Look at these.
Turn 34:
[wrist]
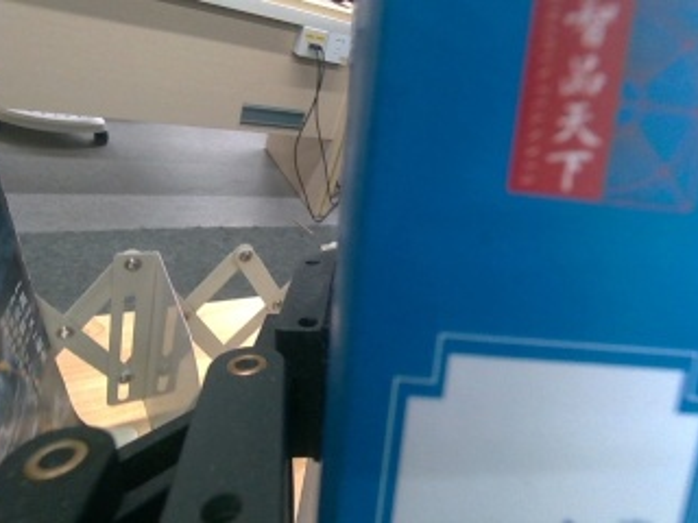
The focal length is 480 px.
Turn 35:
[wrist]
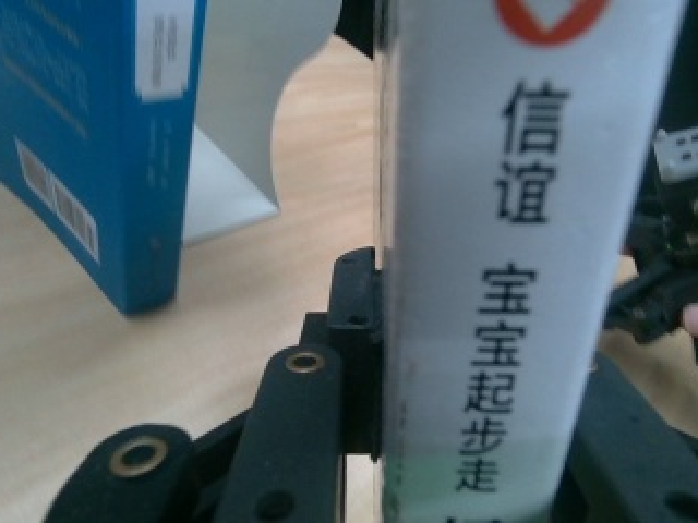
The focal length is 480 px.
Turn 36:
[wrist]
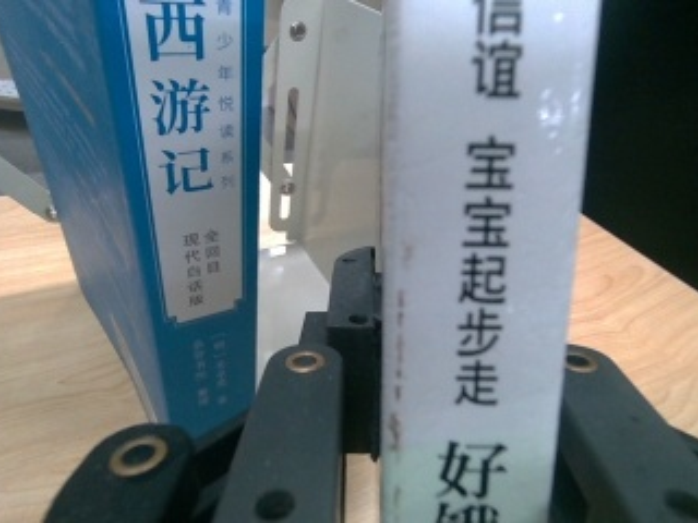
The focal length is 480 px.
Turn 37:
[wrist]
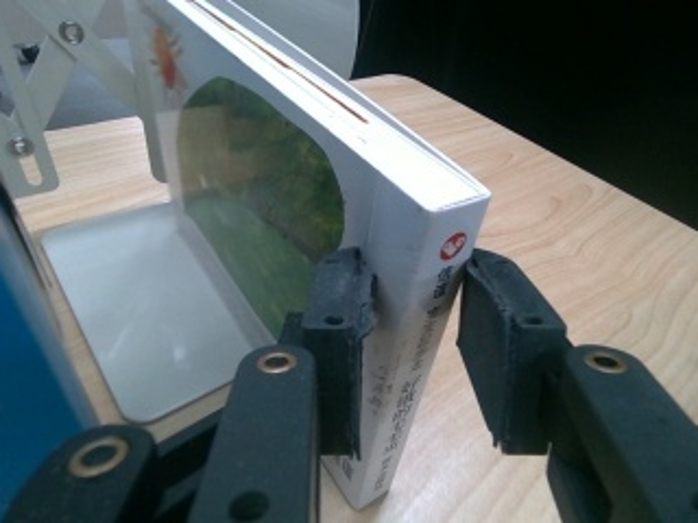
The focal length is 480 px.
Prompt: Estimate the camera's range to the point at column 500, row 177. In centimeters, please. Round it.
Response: 36 centimetres

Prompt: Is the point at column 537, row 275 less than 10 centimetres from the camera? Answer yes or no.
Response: No

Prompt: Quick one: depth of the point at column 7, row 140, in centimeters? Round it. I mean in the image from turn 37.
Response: 22 centimetres

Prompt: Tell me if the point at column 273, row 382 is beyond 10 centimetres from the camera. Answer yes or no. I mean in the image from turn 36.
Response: No

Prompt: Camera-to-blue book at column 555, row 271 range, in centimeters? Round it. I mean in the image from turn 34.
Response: 5 centimetres

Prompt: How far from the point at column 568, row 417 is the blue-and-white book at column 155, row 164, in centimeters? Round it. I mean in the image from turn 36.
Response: 8 centimetres

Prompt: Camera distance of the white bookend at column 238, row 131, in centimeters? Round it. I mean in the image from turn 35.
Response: 33 centimetres

